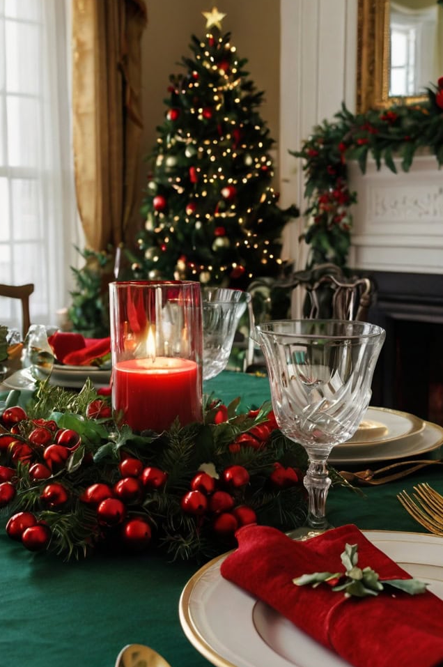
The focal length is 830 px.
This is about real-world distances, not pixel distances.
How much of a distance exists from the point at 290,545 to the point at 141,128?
3.89m

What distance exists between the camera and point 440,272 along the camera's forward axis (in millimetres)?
3441

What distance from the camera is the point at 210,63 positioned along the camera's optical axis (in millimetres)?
3851

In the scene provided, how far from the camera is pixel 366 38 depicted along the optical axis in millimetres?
3660

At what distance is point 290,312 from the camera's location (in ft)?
13.8

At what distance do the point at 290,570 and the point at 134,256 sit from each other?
3.69 meters

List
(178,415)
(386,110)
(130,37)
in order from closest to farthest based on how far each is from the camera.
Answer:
(178,415), (386,110), (130,37)

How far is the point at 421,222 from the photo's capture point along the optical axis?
3.48 metres

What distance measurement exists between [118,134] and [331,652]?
153 inches

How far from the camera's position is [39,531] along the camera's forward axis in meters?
0.74

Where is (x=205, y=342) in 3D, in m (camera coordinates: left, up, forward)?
(0.02, -0.01, 1.16)

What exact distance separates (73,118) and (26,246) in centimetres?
68

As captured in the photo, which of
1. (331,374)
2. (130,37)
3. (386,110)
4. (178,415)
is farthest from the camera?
(130,37)

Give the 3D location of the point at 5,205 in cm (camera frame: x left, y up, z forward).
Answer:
(102, 60, 393)

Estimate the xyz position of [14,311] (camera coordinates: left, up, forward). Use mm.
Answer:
(1011, 105, 4050)

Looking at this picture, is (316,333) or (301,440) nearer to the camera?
(301,440)

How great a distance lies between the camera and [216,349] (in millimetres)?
1174

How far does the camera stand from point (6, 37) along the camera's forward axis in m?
3.86

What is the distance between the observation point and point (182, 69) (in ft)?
15.4

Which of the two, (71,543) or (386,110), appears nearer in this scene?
(71,543)

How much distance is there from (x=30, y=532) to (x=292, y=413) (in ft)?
0.86

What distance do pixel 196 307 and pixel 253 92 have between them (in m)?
3.99

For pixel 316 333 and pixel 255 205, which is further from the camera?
pixel 255 205
